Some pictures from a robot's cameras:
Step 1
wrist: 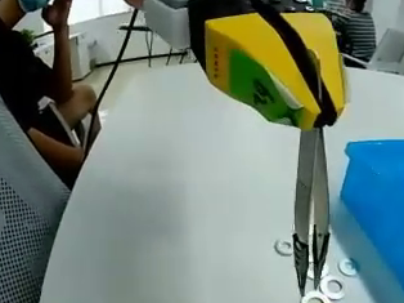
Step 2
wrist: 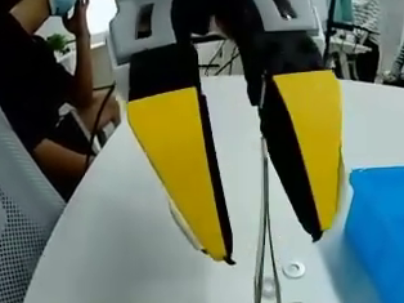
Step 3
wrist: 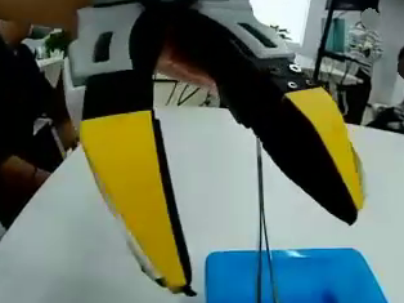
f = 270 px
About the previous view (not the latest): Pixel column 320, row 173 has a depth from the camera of seven centimetres.
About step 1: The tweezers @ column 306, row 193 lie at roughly nine centimetres from the camera.
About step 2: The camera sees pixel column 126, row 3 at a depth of ten centimetres.
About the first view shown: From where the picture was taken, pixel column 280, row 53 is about eight centimetres away.
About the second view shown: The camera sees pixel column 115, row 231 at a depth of twenty-two centimetres.
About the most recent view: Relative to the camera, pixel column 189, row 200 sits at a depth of thirty-three centimetres.
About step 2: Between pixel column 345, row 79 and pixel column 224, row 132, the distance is two hundred thirteen centimetres.
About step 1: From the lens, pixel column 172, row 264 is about eighteen centimetres away.
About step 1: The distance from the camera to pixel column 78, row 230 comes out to twenty-one centimetres.
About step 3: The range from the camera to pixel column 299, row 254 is eighteen centimetres.
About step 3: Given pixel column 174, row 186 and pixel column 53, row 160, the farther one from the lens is pixel column 53, row 160.
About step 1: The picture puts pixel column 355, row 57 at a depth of one hundred ninety-six centimetres.
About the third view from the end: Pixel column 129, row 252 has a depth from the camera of nineteen centimetres.
